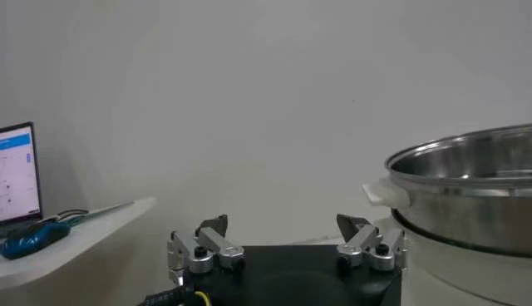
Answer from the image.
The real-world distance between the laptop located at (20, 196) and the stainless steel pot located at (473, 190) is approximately 35.8 in.
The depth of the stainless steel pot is 10.0 in.
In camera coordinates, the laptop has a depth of 26.3 in.
